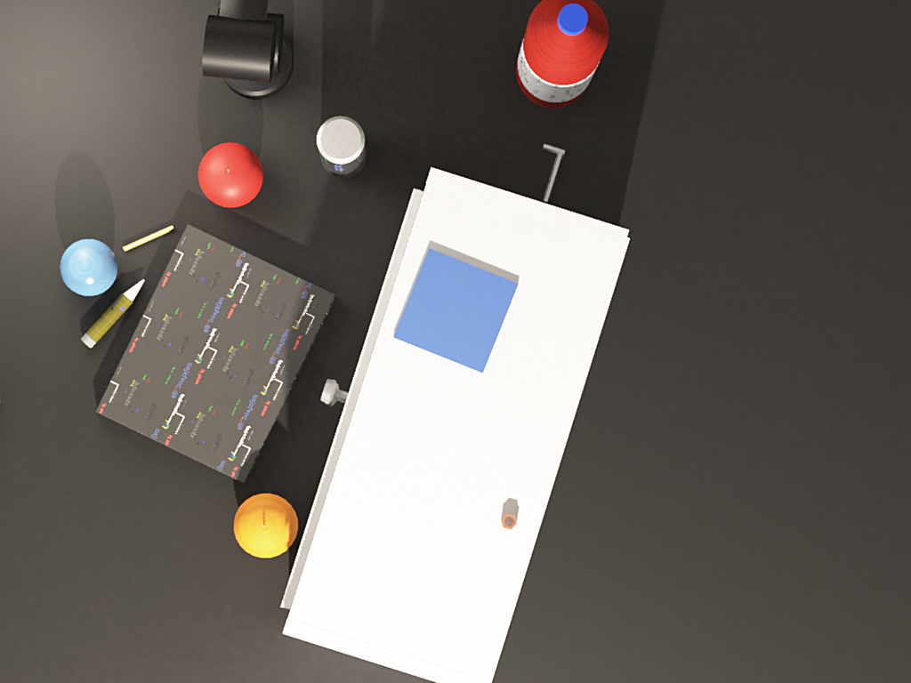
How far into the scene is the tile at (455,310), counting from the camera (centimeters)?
Roughly 249 cm

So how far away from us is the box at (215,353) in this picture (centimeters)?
Roughly 267 cm

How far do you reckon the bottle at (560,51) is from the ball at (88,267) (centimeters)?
Roughly 60 cm

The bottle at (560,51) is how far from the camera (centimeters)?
Roughly 246 cm

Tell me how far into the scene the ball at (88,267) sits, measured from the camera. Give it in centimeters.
Roughly 263 cm

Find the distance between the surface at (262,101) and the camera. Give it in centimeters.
Roughly 271 cm

